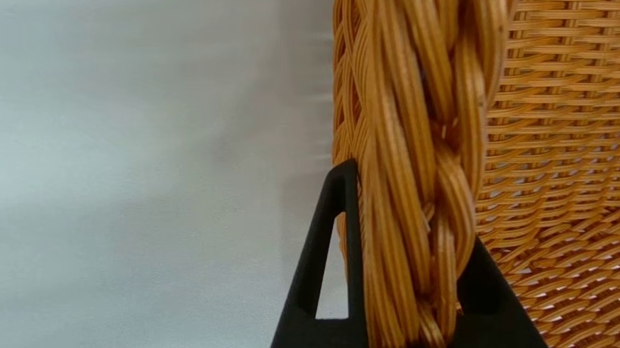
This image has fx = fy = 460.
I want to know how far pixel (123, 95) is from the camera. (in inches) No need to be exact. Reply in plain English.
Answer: Along the camera's viewing axis, pixel (123, 95) is 6 in out.
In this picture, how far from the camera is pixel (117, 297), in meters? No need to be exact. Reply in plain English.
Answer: Looking through the camera, pixel (117, 297) is about 0.17 m away.
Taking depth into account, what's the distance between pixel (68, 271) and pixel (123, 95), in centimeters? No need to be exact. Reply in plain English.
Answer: Straight-line distance, pixel (68, 271) to pixel (123, 95): 6 cm.
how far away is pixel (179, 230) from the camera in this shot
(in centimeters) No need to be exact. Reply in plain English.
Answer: In camera coordinates, pixel (179, 230) has a depth of 17 cm.
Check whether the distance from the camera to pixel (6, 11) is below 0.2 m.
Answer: yes
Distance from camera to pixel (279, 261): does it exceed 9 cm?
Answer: yes
